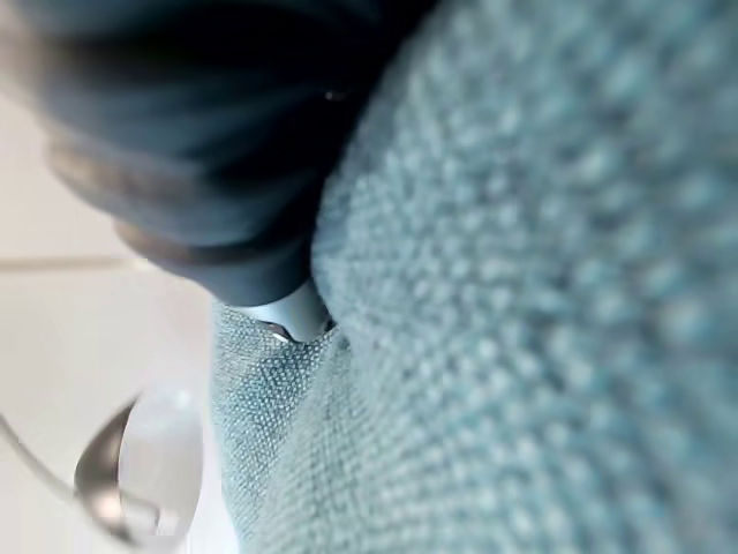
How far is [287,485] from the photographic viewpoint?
0.293 feet

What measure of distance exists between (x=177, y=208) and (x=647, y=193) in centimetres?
7.5

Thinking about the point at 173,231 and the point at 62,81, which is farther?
the point at 173,231

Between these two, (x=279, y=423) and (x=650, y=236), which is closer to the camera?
(x=650, y=236)

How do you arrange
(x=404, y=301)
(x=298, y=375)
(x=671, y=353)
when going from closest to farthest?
(x=671, y=353), (x=404, y=301), (x=298, y=375)

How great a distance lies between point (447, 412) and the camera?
0.058 metres

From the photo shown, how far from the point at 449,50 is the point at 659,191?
32 mm

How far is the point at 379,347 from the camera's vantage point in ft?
0.239

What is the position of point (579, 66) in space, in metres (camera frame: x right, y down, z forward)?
(0.027, -0.027, 0.044)

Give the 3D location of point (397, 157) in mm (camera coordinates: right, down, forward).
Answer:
(8, -23, 61)

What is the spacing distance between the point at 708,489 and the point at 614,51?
1.91 inches

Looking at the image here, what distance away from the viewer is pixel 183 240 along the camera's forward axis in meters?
0.083

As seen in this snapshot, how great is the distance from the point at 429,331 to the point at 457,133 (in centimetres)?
3.1

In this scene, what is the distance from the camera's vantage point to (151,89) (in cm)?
4.7

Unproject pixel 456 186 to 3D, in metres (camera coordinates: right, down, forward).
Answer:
(0.016, -0.016, 0.055)

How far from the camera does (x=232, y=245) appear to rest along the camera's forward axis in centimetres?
8.4

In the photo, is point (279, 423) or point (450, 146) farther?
point (279, 423)

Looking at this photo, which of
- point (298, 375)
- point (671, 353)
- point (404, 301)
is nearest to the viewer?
point (671, 353)

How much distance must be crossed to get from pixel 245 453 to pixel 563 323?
0.103 meters

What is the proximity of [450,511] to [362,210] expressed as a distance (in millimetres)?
54

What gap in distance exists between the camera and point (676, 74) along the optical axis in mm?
39

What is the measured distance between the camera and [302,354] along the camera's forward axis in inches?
4.11

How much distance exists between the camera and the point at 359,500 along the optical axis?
0.073 m
